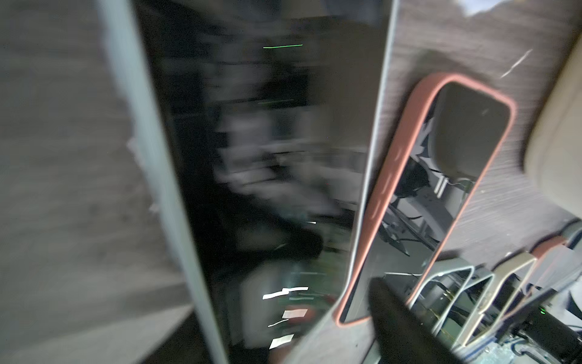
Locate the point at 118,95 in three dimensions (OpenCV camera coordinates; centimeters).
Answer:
(-4.6, -2.0, 5.3)

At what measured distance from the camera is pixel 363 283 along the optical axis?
0.133m

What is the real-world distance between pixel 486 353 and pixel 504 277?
1.055 feet

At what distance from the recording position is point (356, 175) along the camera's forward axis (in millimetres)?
92

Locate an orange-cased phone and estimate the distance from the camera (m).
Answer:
(440, 189), 0.125 m

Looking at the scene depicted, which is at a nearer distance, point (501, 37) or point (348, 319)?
point (501, 37)

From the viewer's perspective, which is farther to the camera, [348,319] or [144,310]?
[348,319]

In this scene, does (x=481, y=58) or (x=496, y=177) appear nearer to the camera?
(x=481, y=58)

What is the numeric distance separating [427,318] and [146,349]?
0.230 metres

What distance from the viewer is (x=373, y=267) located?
0.428 feet

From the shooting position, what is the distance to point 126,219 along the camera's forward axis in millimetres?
65

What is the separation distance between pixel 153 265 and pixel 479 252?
10.36 inches

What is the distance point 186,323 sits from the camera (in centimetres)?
6.4

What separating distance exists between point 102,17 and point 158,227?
56 millimetres

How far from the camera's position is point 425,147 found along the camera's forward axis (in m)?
0.104

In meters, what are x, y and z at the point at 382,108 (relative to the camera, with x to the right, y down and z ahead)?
(0.036, -0.027, 0.085)

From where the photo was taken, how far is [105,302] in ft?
0.241

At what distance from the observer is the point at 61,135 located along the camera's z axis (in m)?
0.051

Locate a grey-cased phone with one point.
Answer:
[268, 157]
